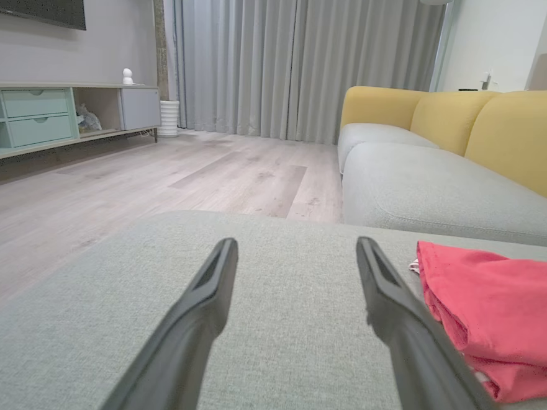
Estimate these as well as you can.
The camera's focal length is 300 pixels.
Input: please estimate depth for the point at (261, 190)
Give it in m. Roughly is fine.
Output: That's 1.78 metres.
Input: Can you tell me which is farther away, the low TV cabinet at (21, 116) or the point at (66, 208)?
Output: My answer is the low TV cabinet at (21, 116).
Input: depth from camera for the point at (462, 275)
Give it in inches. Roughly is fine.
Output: Around 11 inches.
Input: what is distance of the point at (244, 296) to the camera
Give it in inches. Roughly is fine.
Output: The point at (244, 296) sits about 11 inches away.
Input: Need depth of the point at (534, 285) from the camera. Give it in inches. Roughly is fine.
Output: Its depth is about 10 inches.
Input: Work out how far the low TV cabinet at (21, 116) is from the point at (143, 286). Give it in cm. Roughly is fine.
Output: It comes to 188 centimetres.
